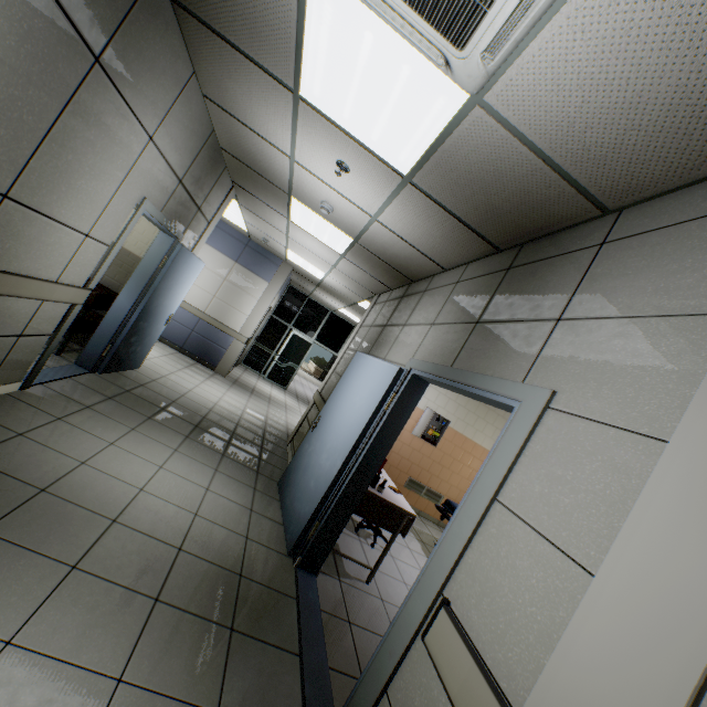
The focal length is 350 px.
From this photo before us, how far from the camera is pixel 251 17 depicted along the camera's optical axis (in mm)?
2127

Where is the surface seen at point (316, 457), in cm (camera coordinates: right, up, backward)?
(-41, -116, -393)

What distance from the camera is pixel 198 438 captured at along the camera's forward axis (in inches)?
182

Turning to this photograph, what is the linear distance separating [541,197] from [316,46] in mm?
1602

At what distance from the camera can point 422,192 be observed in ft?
9.29

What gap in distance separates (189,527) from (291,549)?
0.93 m

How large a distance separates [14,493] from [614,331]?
353 centimetres

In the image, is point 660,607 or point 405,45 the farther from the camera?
point 405,45

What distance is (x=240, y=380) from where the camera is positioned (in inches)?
379

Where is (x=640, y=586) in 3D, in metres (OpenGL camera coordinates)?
(0.79, -0.64, -0.97)

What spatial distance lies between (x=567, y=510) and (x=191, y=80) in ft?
13.6

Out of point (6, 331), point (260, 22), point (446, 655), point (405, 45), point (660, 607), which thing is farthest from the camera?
point (6, 331)

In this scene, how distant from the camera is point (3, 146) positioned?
6.38 ft

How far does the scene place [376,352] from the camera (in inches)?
186

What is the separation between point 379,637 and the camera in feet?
9.68

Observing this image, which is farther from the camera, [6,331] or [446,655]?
[6,331]

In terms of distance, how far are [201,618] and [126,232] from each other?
3.36m

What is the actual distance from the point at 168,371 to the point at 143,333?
1670 mm

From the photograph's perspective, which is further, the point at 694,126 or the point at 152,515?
the point at 152,515

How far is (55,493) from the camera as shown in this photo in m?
2.45

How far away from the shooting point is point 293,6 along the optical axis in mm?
1893

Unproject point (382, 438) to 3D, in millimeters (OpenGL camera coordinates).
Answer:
(269, -777, -3250)

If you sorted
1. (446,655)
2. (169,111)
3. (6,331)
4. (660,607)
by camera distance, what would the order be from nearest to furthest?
(660,607)
(446,655)
(6,331)
(169,111)
